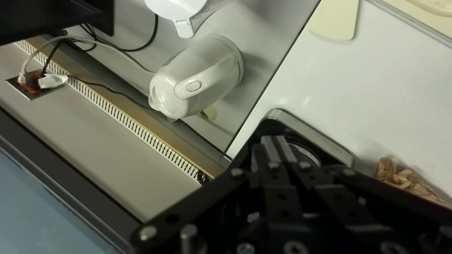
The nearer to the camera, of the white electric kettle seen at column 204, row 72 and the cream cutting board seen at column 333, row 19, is the cream cutting board.
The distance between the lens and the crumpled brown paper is 434mm.
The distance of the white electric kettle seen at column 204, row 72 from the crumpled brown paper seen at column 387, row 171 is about 374mm.
